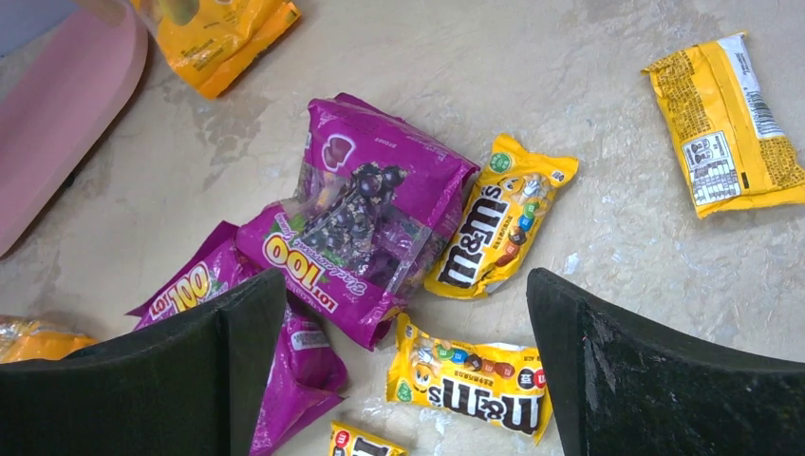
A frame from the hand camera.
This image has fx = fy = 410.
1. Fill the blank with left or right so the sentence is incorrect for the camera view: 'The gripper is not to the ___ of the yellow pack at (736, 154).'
left
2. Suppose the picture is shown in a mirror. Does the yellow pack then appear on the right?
no
